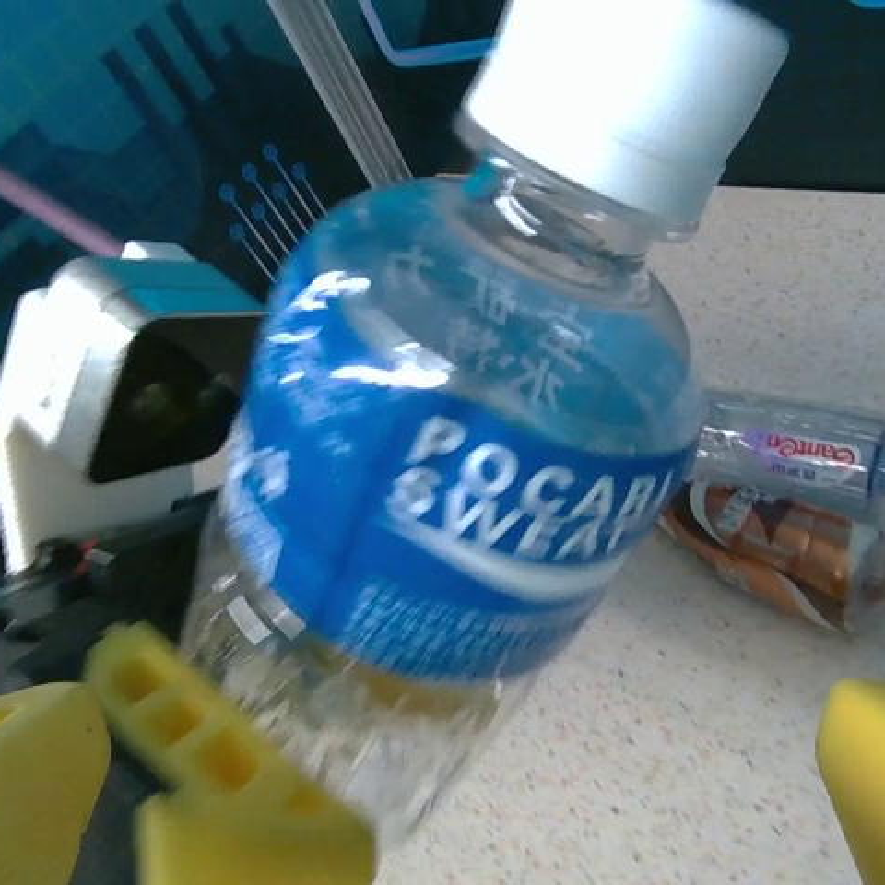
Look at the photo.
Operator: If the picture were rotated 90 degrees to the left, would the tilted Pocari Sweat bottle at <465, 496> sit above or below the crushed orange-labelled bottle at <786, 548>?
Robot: below
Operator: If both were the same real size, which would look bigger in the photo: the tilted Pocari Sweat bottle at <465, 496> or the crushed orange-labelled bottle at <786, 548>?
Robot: the tilted Pocari Sweat bottle
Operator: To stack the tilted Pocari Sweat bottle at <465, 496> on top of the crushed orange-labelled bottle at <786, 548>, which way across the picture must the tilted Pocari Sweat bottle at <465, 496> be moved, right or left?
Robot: right
